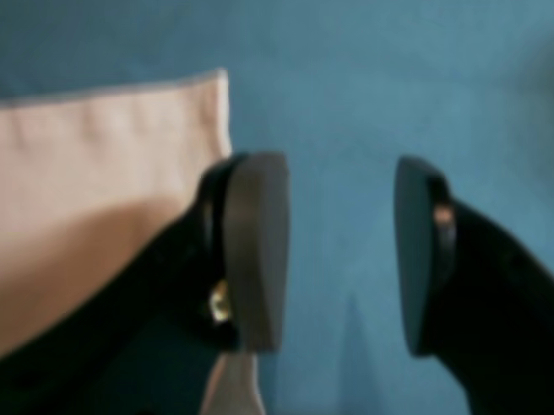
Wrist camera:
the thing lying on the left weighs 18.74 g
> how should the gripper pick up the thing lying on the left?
pinch it gently by an edge
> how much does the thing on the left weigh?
18.74 g
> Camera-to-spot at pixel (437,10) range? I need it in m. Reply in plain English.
Approximately 0.172 m.
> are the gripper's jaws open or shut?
open
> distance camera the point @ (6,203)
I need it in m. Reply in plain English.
0.189 m or so.
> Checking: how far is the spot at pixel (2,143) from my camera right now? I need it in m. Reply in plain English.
Approximately 0.191 m.
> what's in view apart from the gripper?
a peach-coloured cloth and a blue surface
